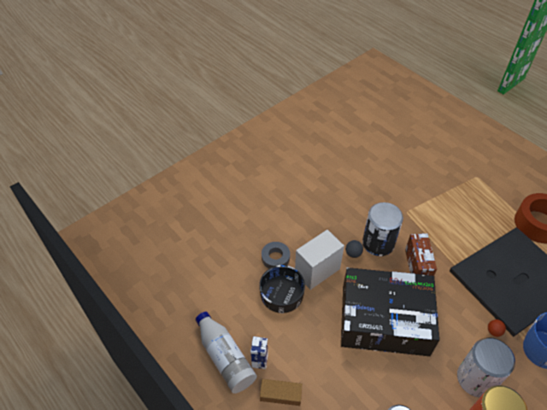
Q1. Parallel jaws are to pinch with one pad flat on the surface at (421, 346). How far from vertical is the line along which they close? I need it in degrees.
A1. 90 degrees

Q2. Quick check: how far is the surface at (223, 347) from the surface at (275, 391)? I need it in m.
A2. 0.13 metres

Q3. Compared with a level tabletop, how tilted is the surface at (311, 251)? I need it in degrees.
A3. 0 degrees

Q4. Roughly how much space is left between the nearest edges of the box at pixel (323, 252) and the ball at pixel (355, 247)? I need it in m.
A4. 0.03 metres

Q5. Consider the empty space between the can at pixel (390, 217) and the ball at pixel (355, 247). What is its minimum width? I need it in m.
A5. 0.01 metres

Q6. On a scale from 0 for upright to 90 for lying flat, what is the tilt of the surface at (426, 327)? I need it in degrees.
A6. 90 degrees

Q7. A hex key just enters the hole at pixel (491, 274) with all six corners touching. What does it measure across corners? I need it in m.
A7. 0.02 metres

